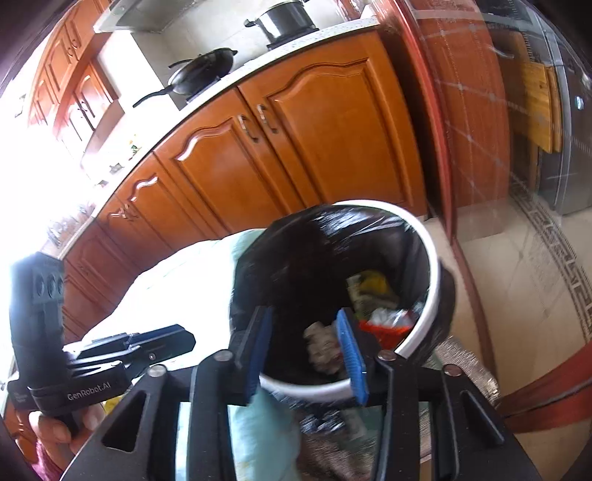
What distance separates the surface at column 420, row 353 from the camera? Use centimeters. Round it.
Looks like 13 centimeters.

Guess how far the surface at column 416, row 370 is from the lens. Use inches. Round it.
Close to 3 inches.

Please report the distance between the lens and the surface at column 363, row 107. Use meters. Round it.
Its depth is about 0.55 meters.

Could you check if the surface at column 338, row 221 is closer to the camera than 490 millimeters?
yes

